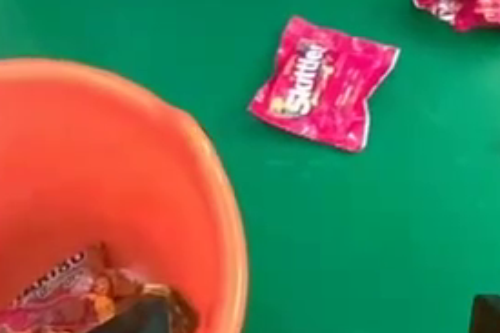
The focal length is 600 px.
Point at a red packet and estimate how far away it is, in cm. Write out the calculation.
Location: (322, 79)
Endpoints: (275, 65), (368, 100)
Size in the image = sqrt((368 - 275)**2 + (100 - 65)**2) = 99 px
Actual size ~ 6.3 cm
Distance from the camera = focal length * actual size / size in the image = 600 * 6.3 / 99 = 38.2 cm
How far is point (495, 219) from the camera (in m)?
0.352
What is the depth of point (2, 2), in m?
0.399
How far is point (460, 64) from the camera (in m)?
0.388
